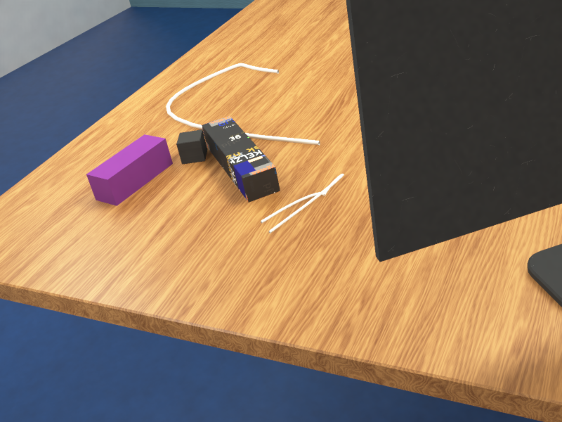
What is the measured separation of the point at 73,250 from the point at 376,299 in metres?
0.41

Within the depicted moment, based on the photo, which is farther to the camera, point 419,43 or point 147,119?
point 147,119

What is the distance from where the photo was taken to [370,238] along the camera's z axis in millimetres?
806

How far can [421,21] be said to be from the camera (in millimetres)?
460

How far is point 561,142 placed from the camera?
1.787ft

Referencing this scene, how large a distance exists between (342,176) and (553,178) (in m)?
0.39

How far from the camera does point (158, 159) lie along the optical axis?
1.01 m

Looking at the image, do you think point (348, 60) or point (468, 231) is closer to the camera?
point (468, 231)

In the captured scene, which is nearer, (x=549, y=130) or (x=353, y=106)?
(x=549, y=130)

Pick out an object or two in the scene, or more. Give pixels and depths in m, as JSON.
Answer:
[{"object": "block", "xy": [192, 146], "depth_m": 1.017}, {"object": "box", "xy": [241, 159], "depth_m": 0.935}]

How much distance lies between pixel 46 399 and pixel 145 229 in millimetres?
1299

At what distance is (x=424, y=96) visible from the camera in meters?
0.49

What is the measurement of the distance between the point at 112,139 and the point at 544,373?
2.581ft

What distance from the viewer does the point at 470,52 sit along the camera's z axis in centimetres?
48.2

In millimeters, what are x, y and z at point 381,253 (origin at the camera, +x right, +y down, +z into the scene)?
(79, 34, 550)

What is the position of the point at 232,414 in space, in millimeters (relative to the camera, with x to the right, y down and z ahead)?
(-128, 534, 1829)

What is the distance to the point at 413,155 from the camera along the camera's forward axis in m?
0.51

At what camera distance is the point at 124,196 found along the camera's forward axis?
0.97 meters
